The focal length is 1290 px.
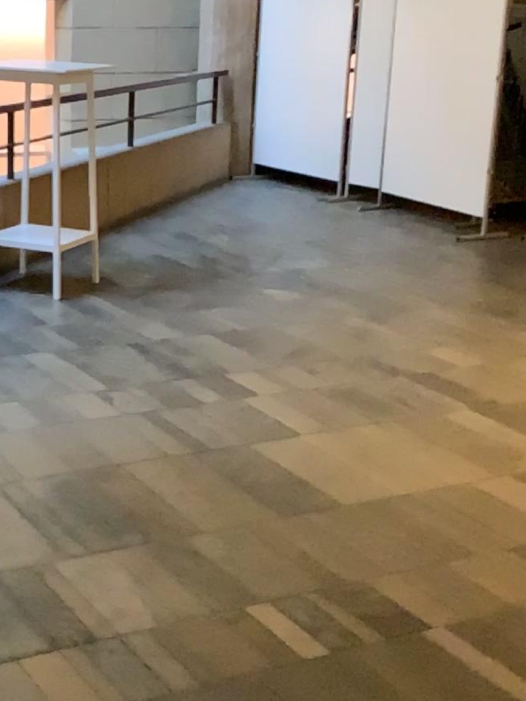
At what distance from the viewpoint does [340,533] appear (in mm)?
4007

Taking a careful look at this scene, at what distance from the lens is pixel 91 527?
3.92m

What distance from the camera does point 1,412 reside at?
480 centimetres

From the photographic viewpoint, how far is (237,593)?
3575 mm

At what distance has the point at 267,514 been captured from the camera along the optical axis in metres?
4.11
